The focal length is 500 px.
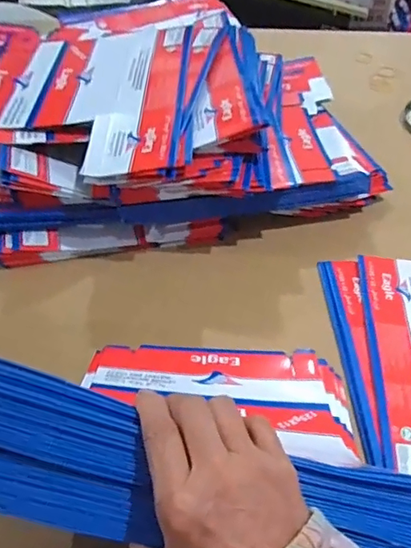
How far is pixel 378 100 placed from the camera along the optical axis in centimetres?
96.5

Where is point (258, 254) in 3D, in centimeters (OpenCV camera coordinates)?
(7.6, -2.6, 69.8)

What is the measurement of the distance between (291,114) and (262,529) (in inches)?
26.86

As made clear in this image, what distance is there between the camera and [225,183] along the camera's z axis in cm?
61.5

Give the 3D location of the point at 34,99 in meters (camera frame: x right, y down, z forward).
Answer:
(-0.222, -0.231, 0.744)

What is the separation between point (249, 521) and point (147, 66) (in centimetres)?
65.1

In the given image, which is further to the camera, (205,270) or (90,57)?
(90,57)

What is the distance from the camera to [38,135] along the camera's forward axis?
2.273 ft

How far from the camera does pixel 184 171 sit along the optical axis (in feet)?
2.004

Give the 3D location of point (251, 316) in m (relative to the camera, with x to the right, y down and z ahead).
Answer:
(0.058, 0.053, 0.615)

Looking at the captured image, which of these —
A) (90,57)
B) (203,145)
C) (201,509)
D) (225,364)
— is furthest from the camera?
(90,57)

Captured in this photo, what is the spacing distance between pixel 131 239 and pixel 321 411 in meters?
0.366

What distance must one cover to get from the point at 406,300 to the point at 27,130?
529 millimetres

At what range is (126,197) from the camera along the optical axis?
642 millimetres

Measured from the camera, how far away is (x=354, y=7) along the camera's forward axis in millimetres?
2184

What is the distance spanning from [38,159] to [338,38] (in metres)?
0.794

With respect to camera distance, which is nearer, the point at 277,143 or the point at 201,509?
the point at 201,509

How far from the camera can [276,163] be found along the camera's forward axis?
2.226 ft

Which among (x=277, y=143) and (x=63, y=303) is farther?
(x=277, y=143)

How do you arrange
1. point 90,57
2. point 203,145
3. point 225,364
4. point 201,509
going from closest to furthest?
point 201,509
point 225,364
point 203,145
point 90,57

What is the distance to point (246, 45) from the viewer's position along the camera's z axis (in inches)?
31.77

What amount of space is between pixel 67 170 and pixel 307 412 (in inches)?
16.84

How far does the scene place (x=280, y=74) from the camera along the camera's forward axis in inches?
33.31
